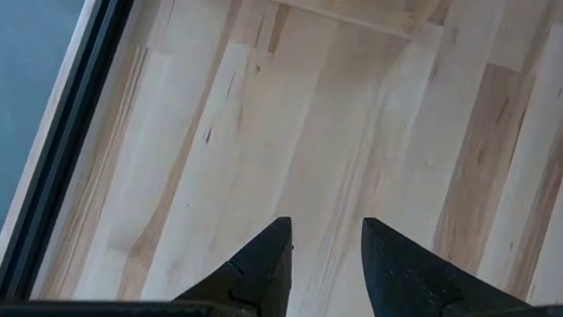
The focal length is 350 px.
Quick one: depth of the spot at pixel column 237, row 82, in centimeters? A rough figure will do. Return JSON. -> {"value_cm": 32}
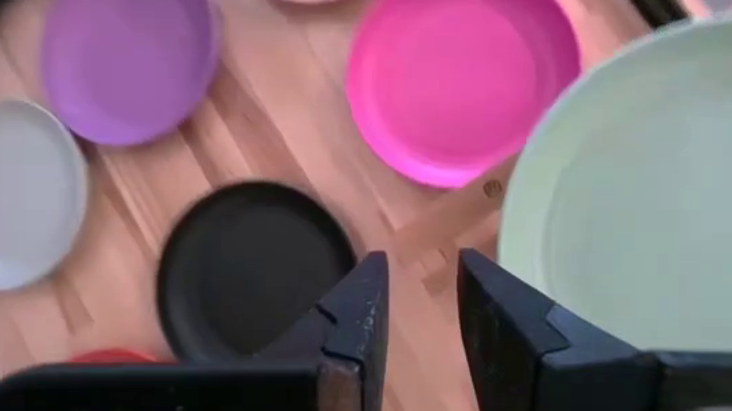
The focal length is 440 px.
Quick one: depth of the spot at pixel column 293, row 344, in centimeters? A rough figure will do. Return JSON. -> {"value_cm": 6}
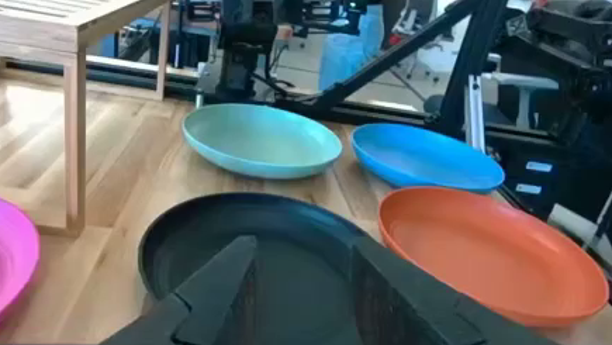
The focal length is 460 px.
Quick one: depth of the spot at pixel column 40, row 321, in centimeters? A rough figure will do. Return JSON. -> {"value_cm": 27}
